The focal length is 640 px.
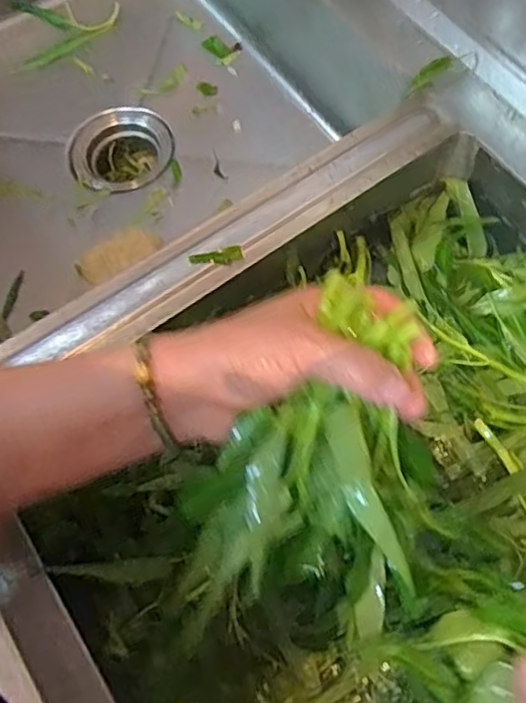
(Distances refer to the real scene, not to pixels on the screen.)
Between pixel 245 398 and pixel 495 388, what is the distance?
24.6 centimetres

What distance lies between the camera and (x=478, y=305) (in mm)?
504

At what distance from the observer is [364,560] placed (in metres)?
0.36

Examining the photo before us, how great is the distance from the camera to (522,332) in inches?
19.22

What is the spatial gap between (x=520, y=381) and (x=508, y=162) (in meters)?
0.18

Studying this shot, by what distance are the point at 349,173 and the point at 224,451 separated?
9.54 inches

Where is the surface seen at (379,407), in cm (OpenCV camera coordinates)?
(6.0, 2.6, 32.8)

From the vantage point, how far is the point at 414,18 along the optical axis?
0.53 metres

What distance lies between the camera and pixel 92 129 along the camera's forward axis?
75.1 centimetres

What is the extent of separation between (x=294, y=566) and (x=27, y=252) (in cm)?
47.9

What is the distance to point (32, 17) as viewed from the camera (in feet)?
2.58

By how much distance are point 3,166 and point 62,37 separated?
188 mm

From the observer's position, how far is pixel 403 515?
0.38 metres

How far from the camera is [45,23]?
78.8cm

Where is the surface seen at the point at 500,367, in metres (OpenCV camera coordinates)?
(0.184, 0.011, 0.483)

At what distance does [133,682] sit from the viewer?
1.477 feet

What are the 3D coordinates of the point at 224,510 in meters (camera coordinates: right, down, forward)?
(-0.016, 0.076, 0.348)

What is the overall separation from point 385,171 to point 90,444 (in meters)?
0.28
